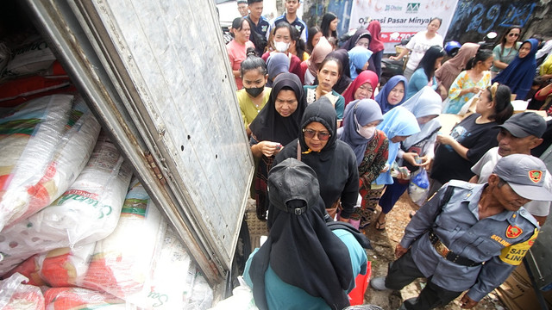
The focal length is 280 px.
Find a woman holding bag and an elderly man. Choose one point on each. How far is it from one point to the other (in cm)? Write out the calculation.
Woman holding bag: at (414, 145), depth: about 226.7 cm
Elderly man: at (517, 144), depth: about 170.8 cm
Difference across the image: about 34.5 cm
Depth difference = 226.7 - 170.8 = 55.9 cm
Total distance = sqrt(difference across the image^2 + depth difference^2) = sqrt(34.5^2 + 55.9^2) = 65.7 cm
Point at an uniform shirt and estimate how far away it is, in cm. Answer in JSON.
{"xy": [469, 240], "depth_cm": 149.2}
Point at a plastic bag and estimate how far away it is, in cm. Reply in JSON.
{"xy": [419, 187], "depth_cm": 220.9}
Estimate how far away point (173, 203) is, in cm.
107.4
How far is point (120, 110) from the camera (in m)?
0.878
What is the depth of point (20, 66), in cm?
113.4
